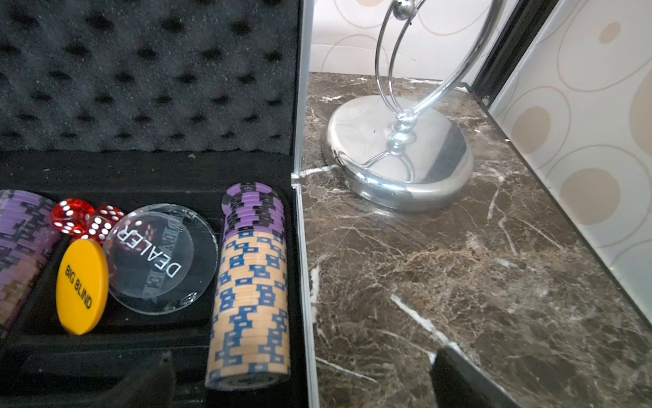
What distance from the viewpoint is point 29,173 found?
6.08 inches

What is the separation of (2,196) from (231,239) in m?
0.134

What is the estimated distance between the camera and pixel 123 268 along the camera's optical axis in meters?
0.146

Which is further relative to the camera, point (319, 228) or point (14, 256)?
point (319, 228)

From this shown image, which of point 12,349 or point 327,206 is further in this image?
point 327,206

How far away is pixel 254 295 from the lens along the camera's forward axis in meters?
0.128

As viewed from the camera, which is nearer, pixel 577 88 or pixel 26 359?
pixel 26 359

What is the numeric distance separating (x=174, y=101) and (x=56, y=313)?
0.442 feet

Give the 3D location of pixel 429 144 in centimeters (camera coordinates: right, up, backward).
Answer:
(9.9, 5.4, -27.2)

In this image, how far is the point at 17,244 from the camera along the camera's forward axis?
12.9 centimetres

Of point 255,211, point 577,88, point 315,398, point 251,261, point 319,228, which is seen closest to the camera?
point 315,398

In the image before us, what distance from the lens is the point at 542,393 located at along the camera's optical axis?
166 mm

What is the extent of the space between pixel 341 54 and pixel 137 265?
0.379 m

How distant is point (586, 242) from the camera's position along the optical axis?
252 millimetres

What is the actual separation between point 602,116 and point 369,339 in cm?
34.1

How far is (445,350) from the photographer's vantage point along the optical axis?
93 millimetres

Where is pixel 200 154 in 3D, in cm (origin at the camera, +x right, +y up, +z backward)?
(-9.0, 3.3, -18.5)

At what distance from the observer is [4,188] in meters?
0.150

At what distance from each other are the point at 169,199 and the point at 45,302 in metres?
0.084

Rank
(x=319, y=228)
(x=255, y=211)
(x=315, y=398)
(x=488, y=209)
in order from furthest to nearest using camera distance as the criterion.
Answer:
(x=488, y=209)
(x=319, y=228)
(x=255, y=211)
(x=315, y=398)

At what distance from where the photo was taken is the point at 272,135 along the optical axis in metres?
0.183

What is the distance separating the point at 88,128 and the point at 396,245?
0.229 metres

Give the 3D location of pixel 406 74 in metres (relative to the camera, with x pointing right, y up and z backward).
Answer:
(0.122, 0.188, -0.437)
